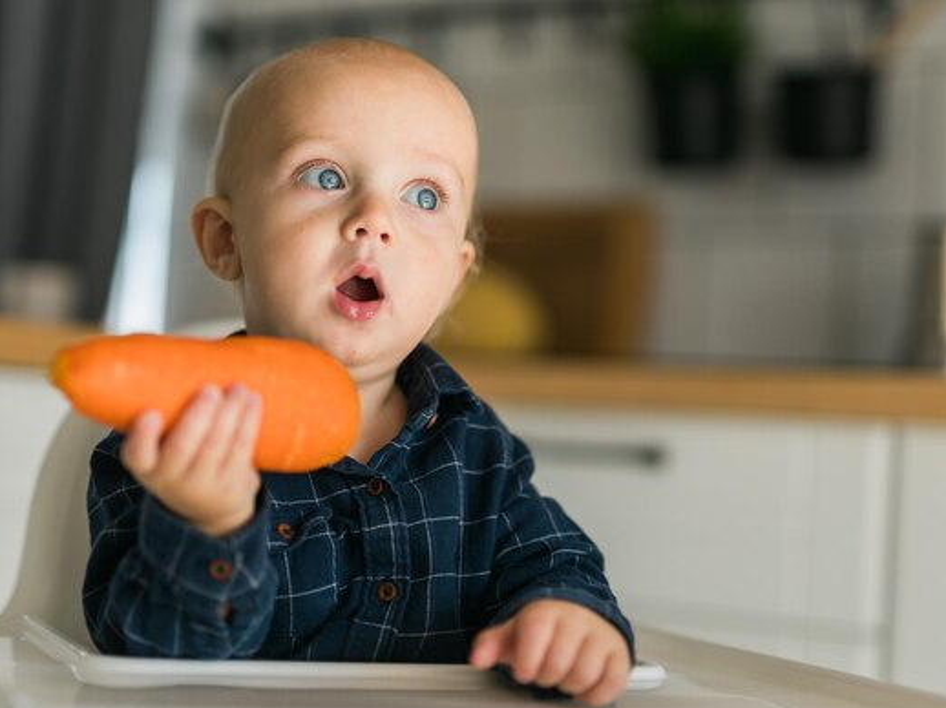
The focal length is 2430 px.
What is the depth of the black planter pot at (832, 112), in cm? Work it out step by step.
Endpoints: (774, 112), (876, 112)
Real span ≈ 9.0 cm
Span in pixels = 876 - 774 = 102 px
Depth = focal length * real span / span in pixels = 2430 * 9.0 / 102 = 214.4 cm
